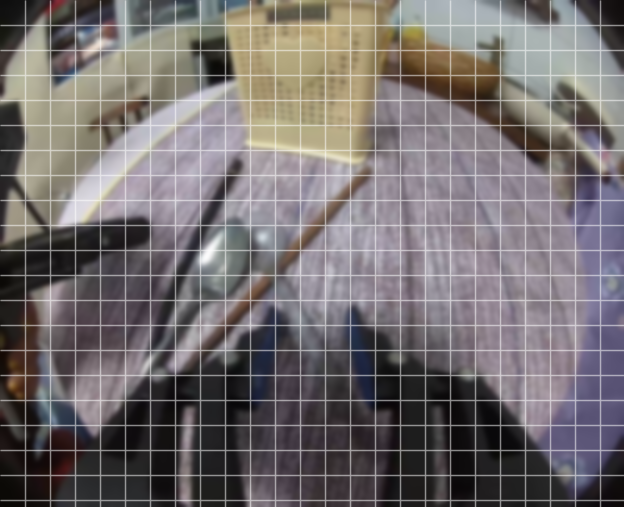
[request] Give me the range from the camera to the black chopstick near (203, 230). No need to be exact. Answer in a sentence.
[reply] It's 16 centimeters away.
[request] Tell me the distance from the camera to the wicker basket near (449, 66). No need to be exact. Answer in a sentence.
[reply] I'd estimate 44 centimeters.
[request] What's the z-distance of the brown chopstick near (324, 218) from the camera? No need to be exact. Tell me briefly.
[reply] About 17 centimeters.
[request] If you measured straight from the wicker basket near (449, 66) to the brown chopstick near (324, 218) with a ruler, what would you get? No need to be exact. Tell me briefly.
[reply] Estimated: 69 centimeters.
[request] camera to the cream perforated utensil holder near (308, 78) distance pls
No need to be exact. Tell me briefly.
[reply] Maybe 16 centimeters.
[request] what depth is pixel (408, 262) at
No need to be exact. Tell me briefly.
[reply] 15 centimeters from the camera.
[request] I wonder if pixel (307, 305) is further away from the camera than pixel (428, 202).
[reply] no
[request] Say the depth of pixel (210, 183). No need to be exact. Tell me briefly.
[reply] Approximately 20 centimeters.
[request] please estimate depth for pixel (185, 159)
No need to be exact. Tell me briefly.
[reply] Close to 23 centimeters.
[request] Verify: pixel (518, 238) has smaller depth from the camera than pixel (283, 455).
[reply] no
